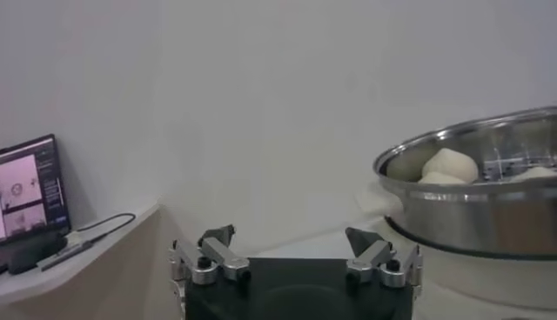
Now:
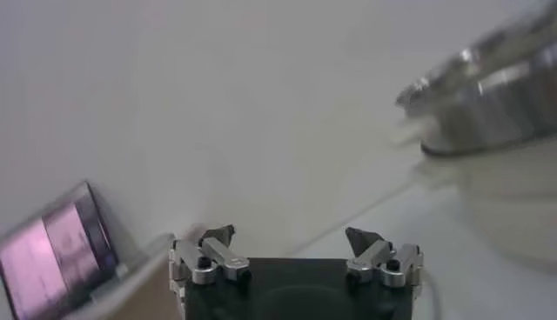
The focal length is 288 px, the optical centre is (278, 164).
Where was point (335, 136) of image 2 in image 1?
[312, 158]
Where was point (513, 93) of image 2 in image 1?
[464, 212]
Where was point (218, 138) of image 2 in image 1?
[200, 128]
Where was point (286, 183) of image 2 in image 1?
[255, 188]
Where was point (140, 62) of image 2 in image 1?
[140, 28]
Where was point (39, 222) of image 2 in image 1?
out of view
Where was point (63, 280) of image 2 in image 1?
[3, 226]
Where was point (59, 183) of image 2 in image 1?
[21, 126]
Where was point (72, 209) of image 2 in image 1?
[30, 156]
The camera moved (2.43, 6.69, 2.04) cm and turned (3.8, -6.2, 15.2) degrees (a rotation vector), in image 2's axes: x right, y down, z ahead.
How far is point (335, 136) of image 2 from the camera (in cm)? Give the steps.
Same point in image 1: (312, 158)
Lens distortion: small
Without the rotation = (312, 158) rotated by (-3.8, 6.2, -15.2) degrees = (343, 164)
Disparity in y = 164 - 136 = 28 px
Pixels from centre = 164 - 164 = 0 px
Depth = (focal length * move down - pixels from centre * move ahead) / disparity = (288 * 6.69 - 0 * 2.04) / 28 = (1926.72 - 0) / 28 = 1926.72 / 28 = 68.8 cm
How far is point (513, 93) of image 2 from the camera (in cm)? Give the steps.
Same point in image 1: (464, 212)
Lens distortion: small
Without the rotation = (464, 212) rotated by (-3.8, 6.2, -15.2) degrees = (523, 177)
Disparity in y = 177 - 93 = 84 px
Pixels from centre = 177 - 164 = 13 px
Depth = (focal length * move down - pixels from centre * move ahead) / disparity = (288 * 6.69 - 13 * 2.04) / 84 = (1926.72 - 26.52) / 84 = 1900.2 / 84 = 22.6 cm
